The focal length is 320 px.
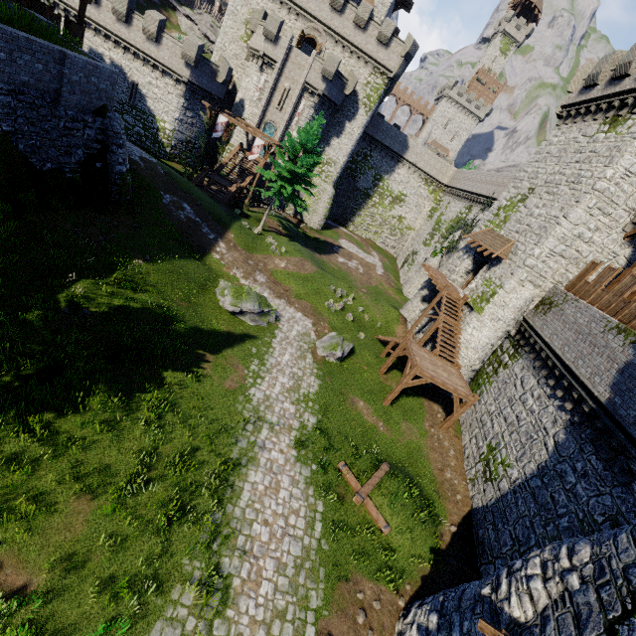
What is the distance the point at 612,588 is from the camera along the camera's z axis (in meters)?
6.11

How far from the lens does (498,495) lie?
13.9m

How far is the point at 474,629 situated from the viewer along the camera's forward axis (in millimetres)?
7895

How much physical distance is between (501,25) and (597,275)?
8449 cm

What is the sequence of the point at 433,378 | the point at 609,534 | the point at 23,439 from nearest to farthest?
1. the point at 609,534
2. the point at 23,439
3. the point at 433,378

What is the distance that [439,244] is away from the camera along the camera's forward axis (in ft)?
133

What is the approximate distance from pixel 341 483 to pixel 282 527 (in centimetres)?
331

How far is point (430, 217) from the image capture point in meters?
48.9

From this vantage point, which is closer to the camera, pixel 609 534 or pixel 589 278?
pixel 609 534

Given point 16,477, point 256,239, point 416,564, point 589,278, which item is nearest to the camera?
point 16,477

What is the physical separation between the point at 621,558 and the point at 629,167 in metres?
19.2

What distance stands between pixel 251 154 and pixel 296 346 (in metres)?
20.6

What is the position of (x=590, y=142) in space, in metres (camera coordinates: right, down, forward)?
(16.66, -10.71, 19.42)

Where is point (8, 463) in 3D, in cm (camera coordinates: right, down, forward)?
(-792, 372, 813)

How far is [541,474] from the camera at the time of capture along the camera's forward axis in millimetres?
12625

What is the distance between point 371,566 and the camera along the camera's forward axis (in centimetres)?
1080

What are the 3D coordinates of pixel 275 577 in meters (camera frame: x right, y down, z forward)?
(-1.21, 7.46, 9.12)

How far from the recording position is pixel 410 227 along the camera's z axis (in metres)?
52.4

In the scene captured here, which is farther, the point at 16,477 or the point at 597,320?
the point at 597,320

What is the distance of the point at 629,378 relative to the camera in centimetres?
1117

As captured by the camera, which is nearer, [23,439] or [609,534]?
[609,534]

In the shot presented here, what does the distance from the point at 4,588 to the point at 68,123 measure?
55.9 feet

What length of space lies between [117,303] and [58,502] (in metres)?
7.68
